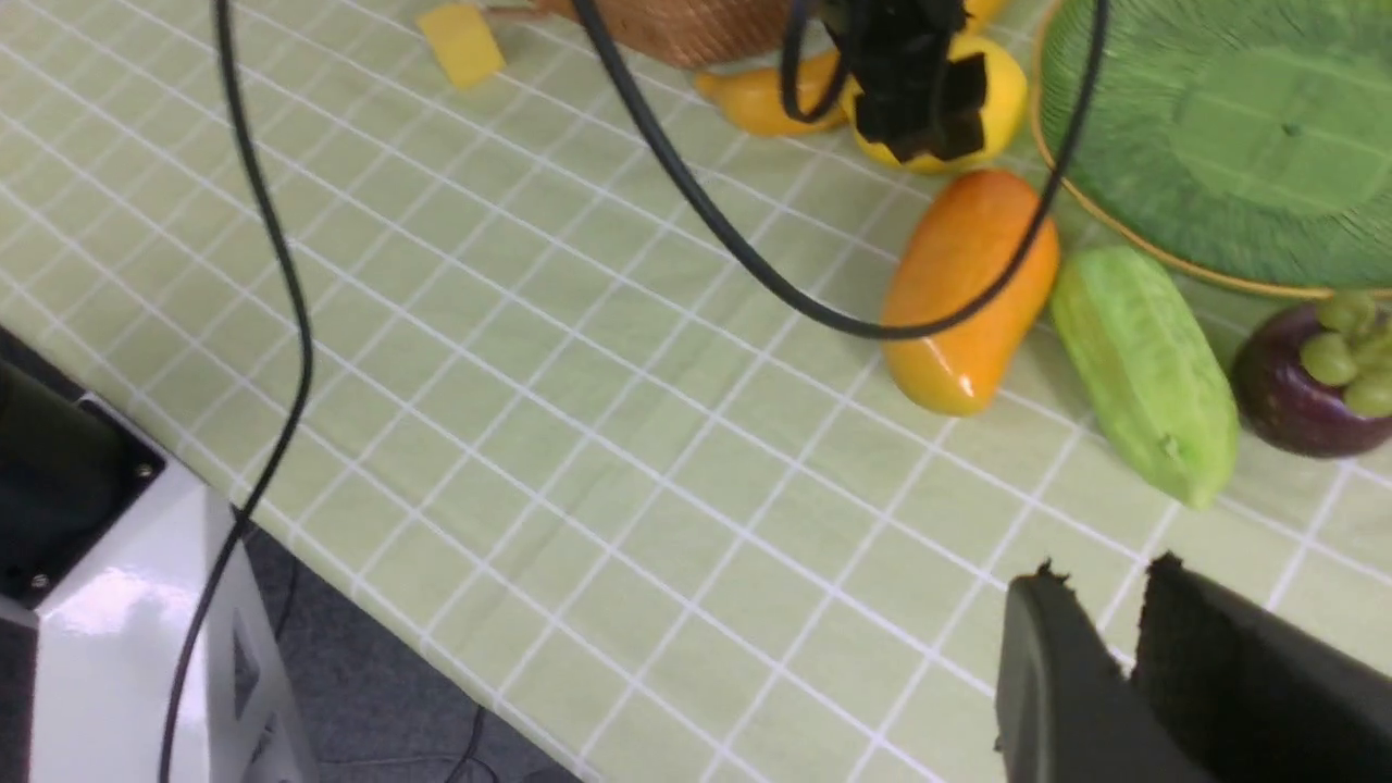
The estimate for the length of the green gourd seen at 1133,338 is 12 centimetres.
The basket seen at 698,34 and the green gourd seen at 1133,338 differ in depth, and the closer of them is the green gourd.
